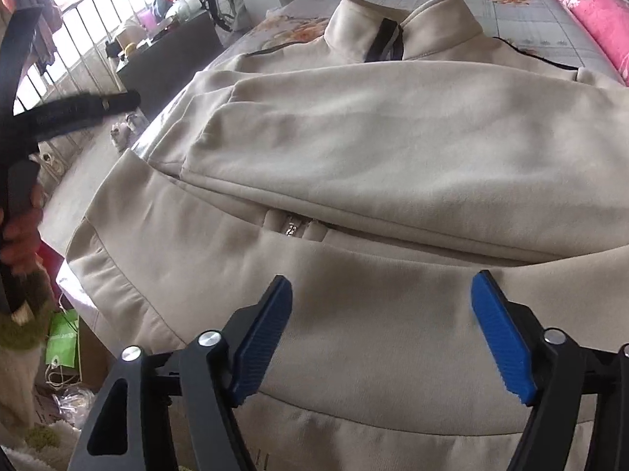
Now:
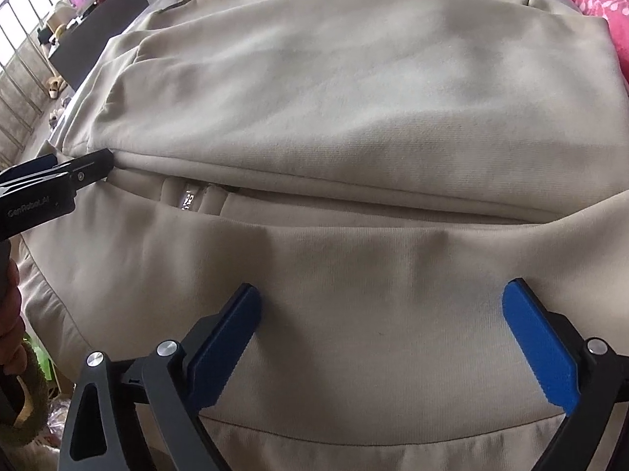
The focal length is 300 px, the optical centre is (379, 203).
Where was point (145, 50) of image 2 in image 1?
[240, 92]
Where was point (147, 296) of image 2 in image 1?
[243, 302]
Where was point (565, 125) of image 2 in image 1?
[600, 191]
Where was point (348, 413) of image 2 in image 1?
[412, 409]
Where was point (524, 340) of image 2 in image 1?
on the gripper
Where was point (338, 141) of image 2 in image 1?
[426, 197]
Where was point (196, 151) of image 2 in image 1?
[303, 191]
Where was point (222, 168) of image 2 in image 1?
[326, 207]
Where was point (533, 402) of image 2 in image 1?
hidden
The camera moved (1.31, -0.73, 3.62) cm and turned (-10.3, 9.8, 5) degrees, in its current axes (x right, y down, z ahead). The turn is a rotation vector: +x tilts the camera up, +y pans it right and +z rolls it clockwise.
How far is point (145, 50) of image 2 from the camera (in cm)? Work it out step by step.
Match in image 1: (240, 92)
Lens distortion: too large to triangulate
Depth by eye ≈ 17.5 cm
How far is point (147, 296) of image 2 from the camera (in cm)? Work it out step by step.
Match in image 1: (243, 302)
Lens distortion: too large to triangulate
Depth by eye ≈ 10.4 cm
